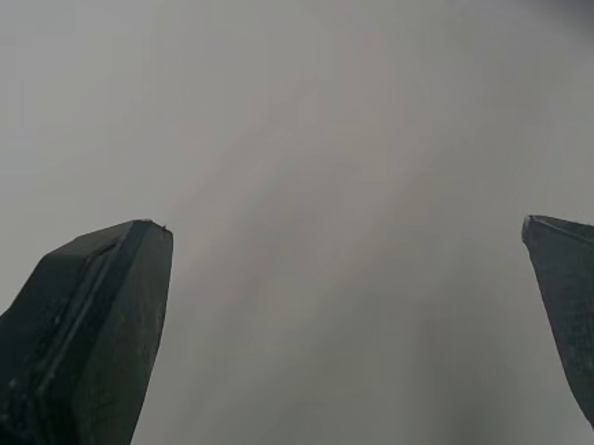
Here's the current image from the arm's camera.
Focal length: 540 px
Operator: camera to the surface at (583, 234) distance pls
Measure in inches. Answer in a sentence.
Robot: The distance between the lens and the surface at (583, 234) is 3.3 inches.
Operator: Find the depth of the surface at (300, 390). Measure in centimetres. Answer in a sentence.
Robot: Looking through the camera, the surface at (300, 390) is about 13.0 centimetres away.
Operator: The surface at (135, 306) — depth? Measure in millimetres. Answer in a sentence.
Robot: Looking through the camera, the surface at (135, 306) is about 81 millimetres away.
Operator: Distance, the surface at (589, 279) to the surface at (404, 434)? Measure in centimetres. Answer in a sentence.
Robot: The distance of the surface at (589, 279) from the surface at (404, 434) is about 6.1 centimetres.
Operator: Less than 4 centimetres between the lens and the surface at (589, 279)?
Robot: Nope.
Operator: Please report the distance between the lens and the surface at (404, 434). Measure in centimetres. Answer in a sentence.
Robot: The distance from the camera to the surface at (404, 434) is 12.3 centimetres.
